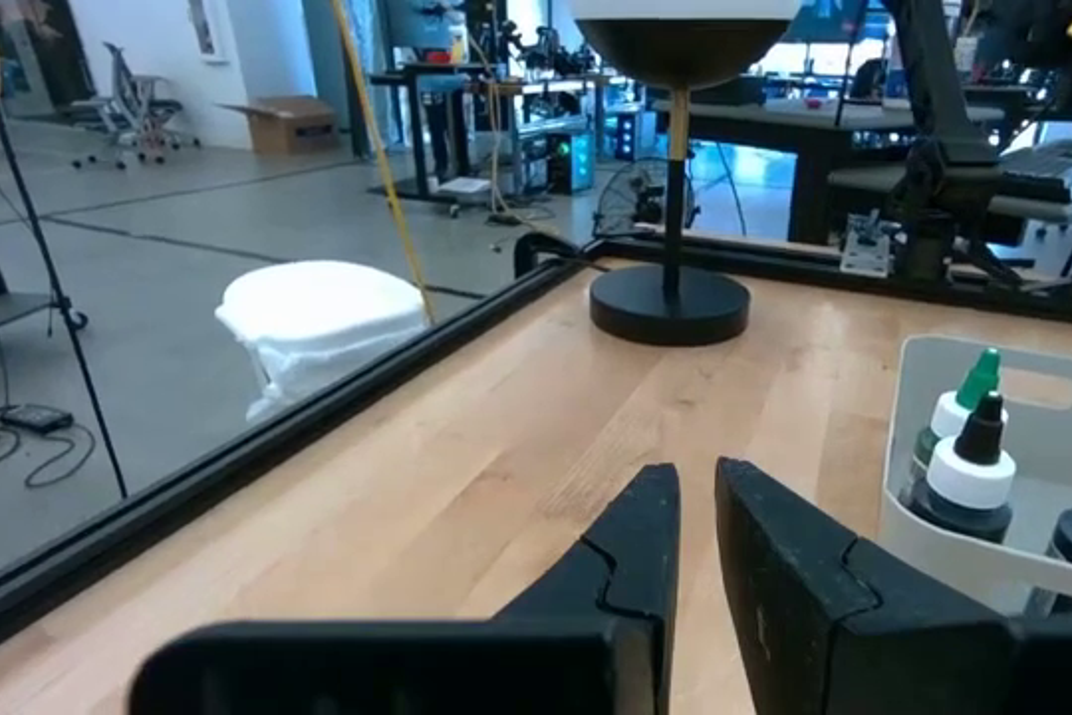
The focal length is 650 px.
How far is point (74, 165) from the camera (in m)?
5.147
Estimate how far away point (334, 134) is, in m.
5.654
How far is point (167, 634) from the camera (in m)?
0.275
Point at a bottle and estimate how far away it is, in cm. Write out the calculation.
Position in the image: (959, 495)
Opposite edges: (952, 531), (997, 395)
Size in pixels = √((997 − 952)² + (531 − 395)²) = 143 px
True size ≈ 5.2 cm
Depth = focal length × true size ÷ size in pixels = 650 × 5.2 ÷ 143 = 23.6 cm
